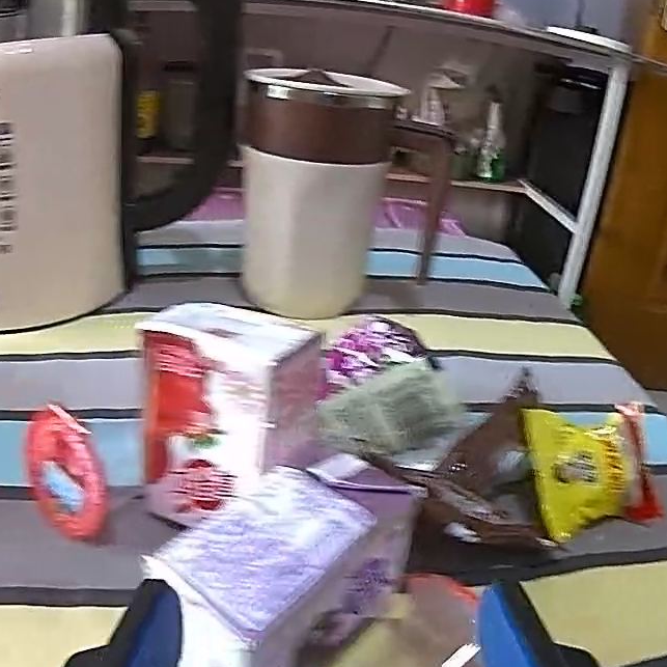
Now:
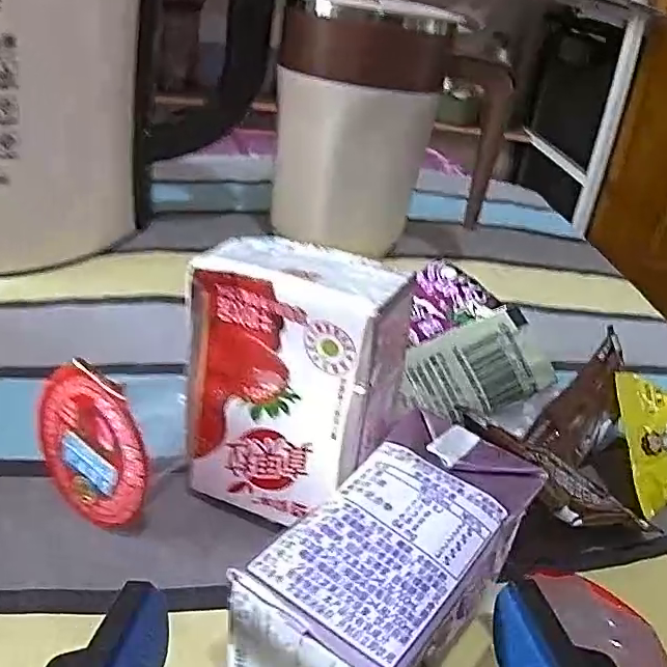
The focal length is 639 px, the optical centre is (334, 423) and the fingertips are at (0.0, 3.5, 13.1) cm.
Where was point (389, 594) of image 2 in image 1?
[262, 576]
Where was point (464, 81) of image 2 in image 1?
[410, 149]
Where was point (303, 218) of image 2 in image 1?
[267, 280]
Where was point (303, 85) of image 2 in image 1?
[263, 161]
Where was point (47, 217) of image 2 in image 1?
[43, 280]
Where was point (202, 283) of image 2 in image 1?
[146, 341]
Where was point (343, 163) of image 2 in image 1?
[300, 230]
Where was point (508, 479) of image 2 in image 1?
[383, 495]
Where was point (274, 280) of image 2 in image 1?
[196, 338]
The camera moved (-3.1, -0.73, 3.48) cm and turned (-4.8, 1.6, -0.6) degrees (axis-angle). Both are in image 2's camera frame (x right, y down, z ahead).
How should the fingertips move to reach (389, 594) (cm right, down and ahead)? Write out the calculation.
In image 1: (262, 576)
Lens distortion: small
Corrected for the turn = (262, 576) rotated by (4.8, -1.6, 0.6) degrees = (244, 520)
Disparity in x = 244 − 389 = -145 px
Pixels from centre = 244 − 334 = -90 px
Depth = (focal length × move right − pixels from centre × move ahead) ÷ disparity = (639 × (-3.1) − (-90) × 3.48) ÷ (-145) = (-1980.9 − (-313.2)) ÷ (-145) = -1667.7 ÷ (-145) = 11.5 cm
Right of the camera = (x − centre x) × depth ÷ focal length = (389 − 334) × 11.5 ÷ 639 = 1.0 cm
Down from the camera = (y − centre y) × depth ÷ focal length = (594 − 423) × 11.5 ÷ 639 = 3.1 cm
Offset = (right, down, depth) − fingertips = (1.0, 3.1, 11.5) − (0.0, 3.5, 13.1) = (1.0, -0.4, -1.6) cm
If I closed now, would that point be between the fingertips? yes
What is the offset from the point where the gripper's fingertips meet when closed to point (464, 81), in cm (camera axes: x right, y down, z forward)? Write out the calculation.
In image 1: (410, 149)
Lens distortion: too large to triangulate
Estimated depth ≈ 27.6 cm
Right of the camera ≈ 6.3 cm
Down from the camera ≈ -16.8 cm
Offset = (right, down, depth) − fingertips = (6.3, -16.8, 27.6) − (0.0, 3.5, 13.1) = (6.3, -20.3, 14.5) cm
If I closed now, would that point be between the fingertips? no
